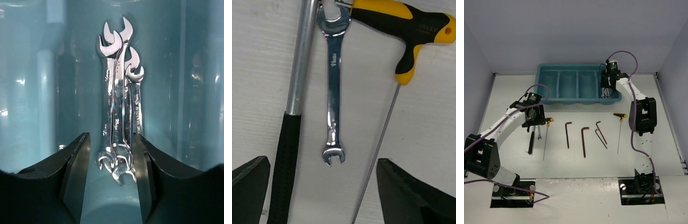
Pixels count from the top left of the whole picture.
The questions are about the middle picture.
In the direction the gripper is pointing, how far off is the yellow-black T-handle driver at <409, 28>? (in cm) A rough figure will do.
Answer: 9 cm
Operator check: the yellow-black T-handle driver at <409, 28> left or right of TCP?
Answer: right
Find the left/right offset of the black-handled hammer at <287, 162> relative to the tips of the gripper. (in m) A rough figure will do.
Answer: left 0.03 m
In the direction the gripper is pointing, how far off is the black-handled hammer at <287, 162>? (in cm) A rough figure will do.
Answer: 4 cm
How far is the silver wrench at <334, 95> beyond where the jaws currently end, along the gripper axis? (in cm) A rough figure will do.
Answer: 8 cm
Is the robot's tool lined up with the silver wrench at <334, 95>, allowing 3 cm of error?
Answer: yes
